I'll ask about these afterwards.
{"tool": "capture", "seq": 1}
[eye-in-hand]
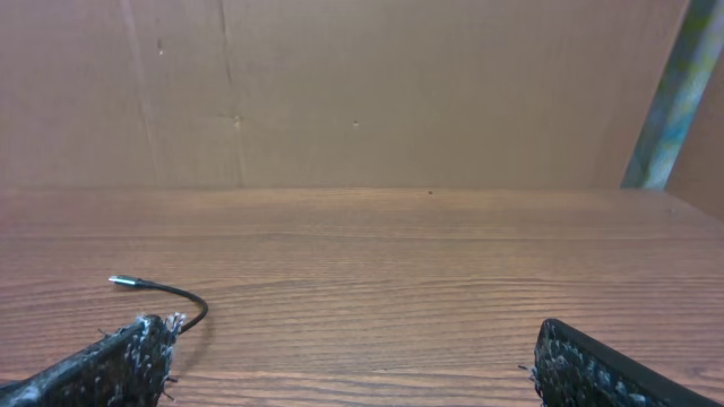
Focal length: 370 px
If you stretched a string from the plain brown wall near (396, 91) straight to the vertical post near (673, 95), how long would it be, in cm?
43.9

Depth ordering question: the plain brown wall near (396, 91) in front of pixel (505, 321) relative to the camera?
no

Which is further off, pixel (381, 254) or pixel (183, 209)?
pixel (183, 209)

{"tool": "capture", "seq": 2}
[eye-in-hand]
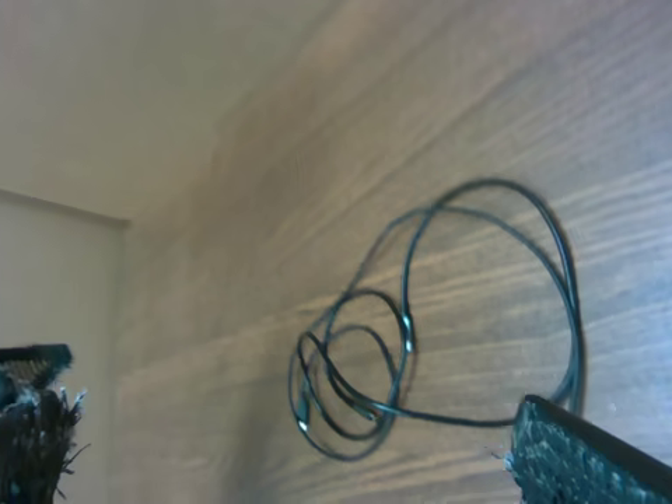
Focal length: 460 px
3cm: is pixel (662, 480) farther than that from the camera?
yes

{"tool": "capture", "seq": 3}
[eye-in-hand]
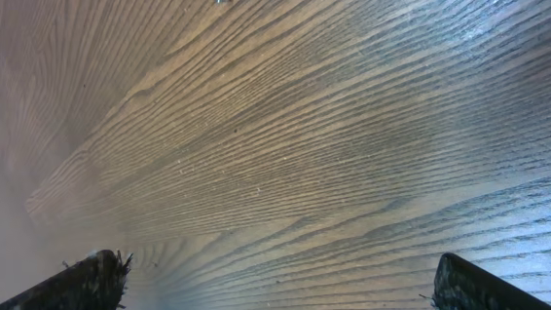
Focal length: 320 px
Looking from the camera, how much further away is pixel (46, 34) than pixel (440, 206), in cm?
21.3

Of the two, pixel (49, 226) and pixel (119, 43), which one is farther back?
pixel (49, 226)

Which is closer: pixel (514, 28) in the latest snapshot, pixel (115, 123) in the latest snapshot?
pixel (514, 28) in the latest snapshot

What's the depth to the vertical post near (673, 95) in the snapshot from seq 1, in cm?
57.5

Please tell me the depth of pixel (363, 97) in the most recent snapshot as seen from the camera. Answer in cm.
17.7

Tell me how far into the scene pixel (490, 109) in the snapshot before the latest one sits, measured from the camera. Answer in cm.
39.3

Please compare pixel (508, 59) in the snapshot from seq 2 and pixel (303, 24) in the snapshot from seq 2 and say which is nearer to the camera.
pixel (508, 59) in the snapshot from seq 2

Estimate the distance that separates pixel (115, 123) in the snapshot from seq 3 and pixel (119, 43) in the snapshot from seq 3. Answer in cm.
9.7

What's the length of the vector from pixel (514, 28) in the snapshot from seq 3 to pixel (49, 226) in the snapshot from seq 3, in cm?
85.7

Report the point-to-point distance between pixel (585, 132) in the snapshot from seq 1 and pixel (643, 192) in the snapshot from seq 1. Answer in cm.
14.7

